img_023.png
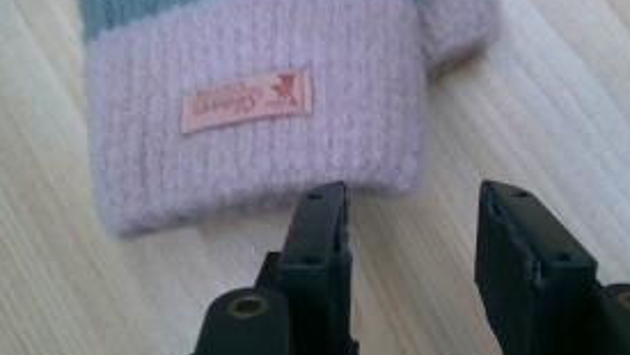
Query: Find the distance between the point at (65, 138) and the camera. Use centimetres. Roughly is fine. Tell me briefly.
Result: The camera is 16 centimetres from the point at (65, 138).
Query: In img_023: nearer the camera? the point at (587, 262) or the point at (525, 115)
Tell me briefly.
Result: That's the point at (587, 262).
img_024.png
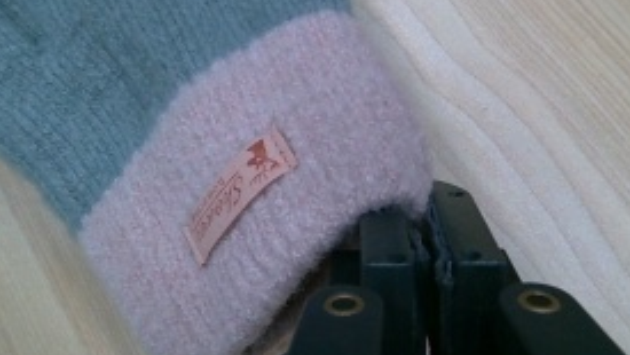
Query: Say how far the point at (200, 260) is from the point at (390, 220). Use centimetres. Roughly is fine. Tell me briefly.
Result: 5 centimetres
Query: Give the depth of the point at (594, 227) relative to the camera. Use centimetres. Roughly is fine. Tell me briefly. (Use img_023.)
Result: The point at (594, 227) sits about 13 centimetres away.
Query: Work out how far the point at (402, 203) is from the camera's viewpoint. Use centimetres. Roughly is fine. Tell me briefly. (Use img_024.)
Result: 10 centimetres from the camera.
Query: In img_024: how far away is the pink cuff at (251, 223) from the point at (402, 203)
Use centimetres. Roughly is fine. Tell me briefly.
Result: Around 3 centimetres, point to point.
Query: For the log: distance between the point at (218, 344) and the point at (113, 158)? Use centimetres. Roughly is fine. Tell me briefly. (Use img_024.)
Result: 8 centimetres or so.
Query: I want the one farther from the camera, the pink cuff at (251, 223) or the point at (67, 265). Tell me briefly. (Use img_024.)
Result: The farther one is the point at (67, 265).
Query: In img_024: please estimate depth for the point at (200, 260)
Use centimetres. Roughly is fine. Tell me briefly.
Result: Approximately 11 centimetres.
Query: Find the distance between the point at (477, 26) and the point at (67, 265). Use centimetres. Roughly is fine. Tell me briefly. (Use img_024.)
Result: Roughly 17 centimetres.
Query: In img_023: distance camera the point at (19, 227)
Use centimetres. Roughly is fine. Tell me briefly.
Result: The camera is 16 centimetres from the point at (19, 227).
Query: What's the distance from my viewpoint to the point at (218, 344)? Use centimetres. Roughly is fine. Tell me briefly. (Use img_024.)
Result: The camera is 11 centimetres from the point at (218, 344).
